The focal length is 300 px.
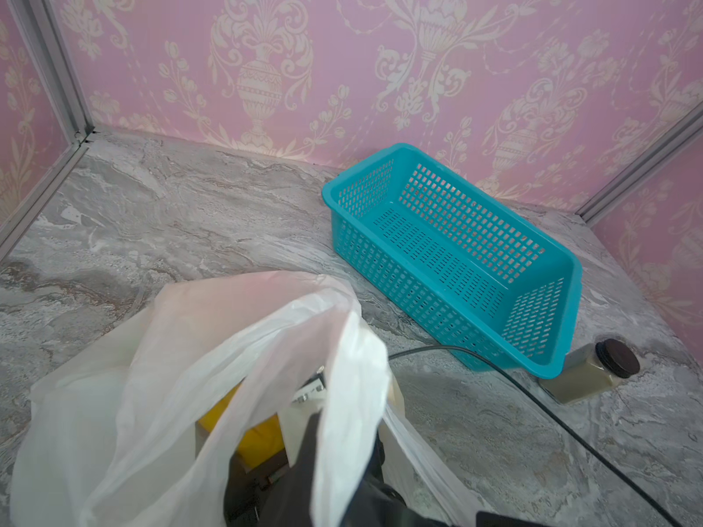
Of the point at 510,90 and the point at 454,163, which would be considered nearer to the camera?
the point at 510,90

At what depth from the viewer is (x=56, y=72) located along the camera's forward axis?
0.43m

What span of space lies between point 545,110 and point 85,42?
2.763 feet

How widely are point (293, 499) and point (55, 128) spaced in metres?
0.71

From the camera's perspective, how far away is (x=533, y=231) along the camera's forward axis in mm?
509

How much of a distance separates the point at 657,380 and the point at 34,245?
0.95 m

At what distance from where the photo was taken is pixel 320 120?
58.1 cm

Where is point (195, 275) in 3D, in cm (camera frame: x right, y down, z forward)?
(-21.5, 1.5, 39.0)

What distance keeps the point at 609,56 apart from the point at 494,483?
2.253ft

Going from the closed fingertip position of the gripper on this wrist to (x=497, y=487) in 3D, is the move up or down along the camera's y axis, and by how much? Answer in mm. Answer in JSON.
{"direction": "down", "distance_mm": 189}

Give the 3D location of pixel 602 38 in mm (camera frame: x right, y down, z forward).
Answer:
(430, -363, 543)

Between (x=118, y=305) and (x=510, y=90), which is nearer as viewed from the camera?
(x=118, y=305)

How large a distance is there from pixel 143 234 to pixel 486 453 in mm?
525

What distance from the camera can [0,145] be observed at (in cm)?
37.3

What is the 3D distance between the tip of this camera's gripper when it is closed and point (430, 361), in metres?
0.36

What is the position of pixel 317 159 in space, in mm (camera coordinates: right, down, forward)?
(-77, -214, 643)

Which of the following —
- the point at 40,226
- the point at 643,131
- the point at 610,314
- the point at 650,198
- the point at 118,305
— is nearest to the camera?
the point at 118,305

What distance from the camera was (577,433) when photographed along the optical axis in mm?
432

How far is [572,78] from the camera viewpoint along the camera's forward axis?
0.59 m

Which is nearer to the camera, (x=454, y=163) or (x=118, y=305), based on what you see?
(x=118, y=305)

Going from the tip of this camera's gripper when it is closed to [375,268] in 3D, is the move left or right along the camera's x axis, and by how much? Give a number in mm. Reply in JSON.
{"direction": "right", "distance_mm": 42}

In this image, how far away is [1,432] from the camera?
24.2 cm

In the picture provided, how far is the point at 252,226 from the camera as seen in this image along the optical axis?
47.1cm

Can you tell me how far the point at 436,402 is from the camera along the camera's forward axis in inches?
15.54

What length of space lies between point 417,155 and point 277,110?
27.7 centimetres

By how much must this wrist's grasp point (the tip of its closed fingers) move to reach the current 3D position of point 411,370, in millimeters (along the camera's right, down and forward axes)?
(88, 85, 315)

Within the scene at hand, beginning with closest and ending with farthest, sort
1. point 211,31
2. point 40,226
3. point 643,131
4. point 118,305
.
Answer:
point 118,305 → point 40,226 → point 211,31 → point 643,131
